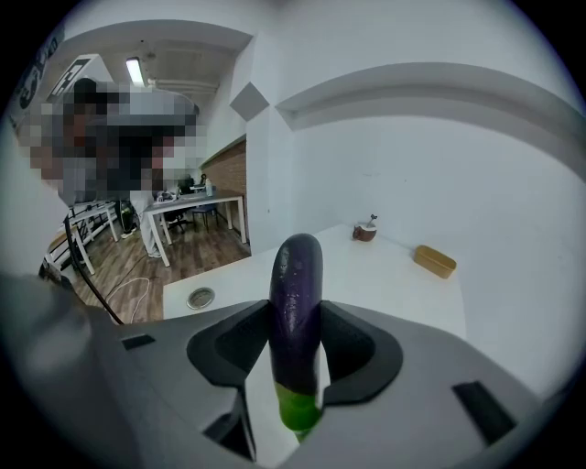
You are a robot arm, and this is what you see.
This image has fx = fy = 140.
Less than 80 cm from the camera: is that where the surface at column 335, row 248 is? yes
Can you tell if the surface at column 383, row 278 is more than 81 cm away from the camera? no
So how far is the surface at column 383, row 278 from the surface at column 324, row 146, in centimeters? 77.6 cm
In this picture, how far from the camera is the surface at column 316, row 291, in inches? 4.1 in
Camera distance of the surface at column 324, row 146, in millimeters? 752 mm
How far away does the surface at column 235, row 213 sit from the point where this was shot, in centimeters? 248.7 cm
